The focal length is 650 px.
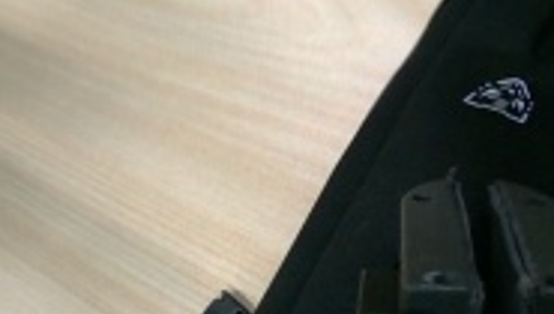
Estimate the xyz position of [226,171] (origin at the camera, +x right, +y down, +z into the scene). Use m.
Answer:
(-0.014, 0.005, 0.207)

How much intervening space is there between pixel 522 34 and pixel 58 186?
6.17 inches

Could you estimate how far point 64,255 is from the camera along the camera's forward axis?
0.218 metres

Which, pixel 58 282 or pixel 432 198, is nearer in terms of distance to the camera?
pixel 432 198

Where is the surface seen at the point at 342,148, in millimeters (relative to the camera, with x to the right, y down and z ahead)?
(20, -3, 194)

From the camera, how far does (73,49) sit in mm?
252

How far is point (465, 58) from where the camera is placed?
14.5cm

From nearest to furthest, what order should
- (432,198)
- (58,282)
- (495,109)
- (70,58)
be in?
(432,198), (495,109), (58,282), (70,58)

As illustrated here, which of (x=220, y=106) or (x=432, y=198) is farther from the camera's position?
(x=220, y=106)

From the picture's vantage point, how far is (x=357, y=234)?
13.3 centimetres

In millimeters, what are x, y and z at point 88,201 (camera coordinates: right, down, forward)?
(-58, 15, 223)

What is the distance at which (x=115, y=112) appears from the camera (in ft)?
0.765

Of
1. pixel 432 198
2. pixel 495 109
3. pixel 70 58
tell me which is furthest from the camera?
pixel 70 58

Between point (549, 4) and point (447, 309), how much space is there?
10.4 centimetres

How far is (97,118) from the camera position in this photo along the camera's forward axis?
235mm

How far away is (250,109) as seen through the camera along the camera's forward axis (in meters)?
0.212

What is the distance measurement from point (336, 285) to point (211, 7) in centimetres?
13.7

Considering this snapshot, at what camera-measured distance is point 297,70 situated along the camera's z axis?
211 mm

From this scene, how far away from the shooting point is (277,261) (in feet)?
0.618

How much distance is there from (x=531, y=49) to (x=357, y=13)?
0.253 feet

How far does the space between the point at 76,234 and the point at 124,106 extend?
0.045m

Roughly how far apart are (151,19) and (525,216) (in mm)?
184

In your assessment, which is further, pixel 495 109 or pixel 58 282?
pixel 58 282
